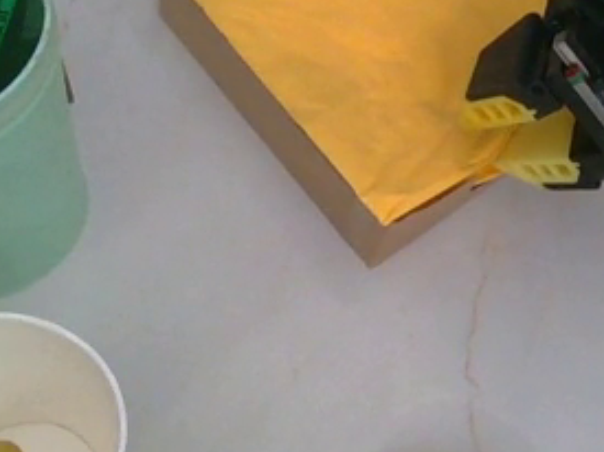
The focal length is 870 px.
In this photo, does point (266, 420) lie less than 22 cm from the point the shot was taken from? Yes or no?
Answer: No.
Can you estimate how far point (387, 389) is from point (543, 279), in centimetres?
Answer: 11.6 cm.
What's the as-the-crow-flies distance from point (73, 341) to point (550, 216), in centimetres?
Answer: 30.2 cm.
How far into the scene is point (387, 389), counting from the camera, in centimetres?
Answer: 45.5 cm.
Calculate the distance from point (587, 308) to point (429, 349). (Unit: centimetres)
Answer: 10.0 cm.
